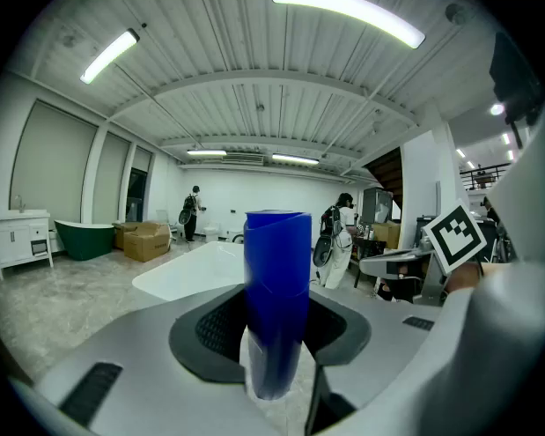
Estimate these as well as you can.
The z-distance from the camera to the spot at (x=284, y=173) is 4.44 m.
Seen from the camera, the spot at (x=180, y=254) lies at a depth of 2.56 m.
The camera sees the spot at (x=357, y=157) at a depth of 2.80 m.
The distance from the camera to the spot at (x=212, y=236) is 3.94 m.
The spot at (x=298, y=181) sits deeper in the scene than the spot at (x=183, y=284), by 3.46 m.
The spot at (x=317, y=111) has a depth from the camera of 1.88 m.
